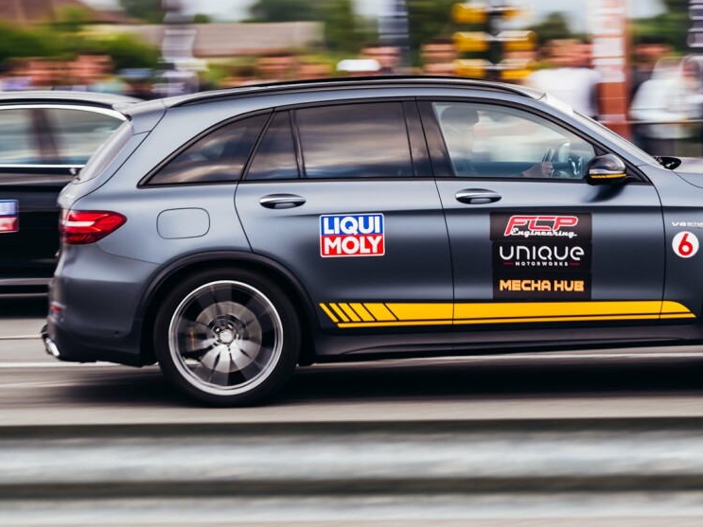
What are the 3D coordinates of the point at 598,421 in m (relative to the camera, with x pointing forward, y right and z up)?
(3.03, 0.53, -0.34)

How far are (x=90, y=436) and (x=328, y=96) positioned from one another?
14.2 feet

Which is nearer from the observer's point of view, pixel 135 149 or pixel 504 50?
pixel 135 149

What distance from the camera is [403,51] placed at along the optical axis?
18.0 metres

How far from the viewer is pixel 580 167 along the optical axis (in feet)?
22.9

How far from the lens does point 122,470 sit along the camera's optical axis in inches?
121

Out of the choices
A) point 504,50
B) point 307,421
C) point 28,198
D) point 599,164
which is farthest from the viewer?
point 504,50

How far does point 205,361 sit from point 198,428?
155 inches

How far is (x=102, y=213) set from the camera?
6.99m

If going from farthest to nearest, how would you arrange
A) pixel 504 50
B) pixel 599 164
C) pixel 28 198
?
pixel 504 50 > pixel 28 198 > pixel 599 164

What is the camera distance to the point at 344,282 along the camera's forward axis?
6898 mm

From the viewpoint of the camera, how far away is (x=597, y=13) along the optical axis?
1618 centimetres

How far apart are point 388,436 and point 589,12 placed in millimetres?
13869

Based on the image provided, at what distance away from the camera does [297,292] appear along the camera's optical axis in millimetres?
6914

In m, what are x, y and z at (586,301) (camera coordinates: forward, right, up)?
(6.87, 1.14, -0.18)

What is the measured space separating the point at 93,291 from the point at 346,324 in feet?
4.09

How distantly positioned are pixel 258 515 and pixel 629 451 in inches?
32.1

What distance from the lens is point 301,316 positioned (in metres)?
6.99

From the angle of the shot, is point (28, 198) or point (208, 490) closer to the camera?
point (208, 490)

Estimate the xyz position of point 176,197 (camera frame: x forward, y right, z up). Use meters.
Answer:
(7.01, -0.86, 0.33)

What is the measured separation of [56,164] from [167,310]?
3834mm

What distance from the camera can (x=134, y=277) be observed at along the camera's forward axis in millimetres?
6911

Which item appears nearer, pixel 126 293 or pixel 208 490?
pixel 208 490
